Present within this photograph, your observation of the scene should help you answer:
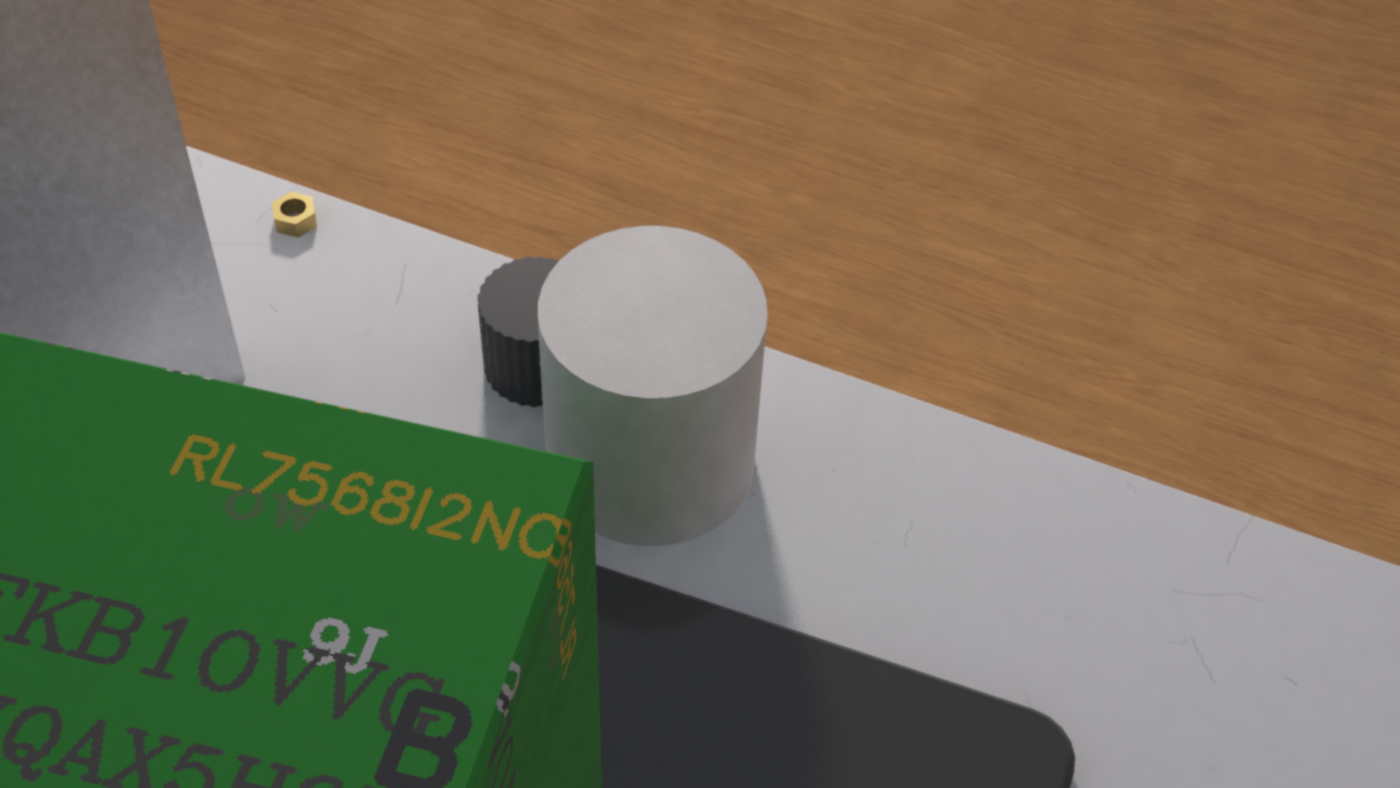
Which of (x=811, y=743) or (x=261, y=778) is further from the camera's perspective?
(x=811, y=743)

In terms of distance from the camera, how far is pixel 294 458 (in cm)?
19.7

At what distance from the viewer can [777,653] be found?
362 mm

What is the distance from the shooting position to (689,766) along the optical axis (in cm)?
34.6

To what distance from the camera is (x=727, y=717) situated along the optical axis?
0.353 metres

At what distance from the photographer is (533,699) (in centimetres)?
19.4

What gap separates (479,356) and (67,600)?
23.5 cm

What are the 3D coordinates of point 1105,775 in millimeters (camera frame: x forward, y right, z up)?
(357, 79, -74)

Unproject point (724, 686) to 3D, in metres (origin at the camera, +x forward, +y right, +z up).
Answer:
(0.357, 0.005, -0.057)

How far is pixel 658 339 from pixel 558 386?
0.022 metres

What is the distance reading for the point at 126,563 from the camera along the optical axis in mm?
188

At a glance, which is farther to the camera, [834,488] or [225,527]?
[834,488]

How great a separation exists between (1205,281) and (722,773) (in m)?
1.190

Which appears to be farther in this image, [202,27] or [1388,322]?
[202,27]

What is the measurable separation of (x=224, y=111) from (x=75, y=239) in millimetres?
1254

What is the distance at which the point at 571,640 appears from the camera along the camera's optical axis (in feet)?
0.686

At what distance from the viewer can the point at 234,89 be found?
1.562 m

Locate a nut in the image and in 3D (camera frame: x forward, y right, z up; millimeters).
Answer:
(292, 207), at (443, -98, 45)
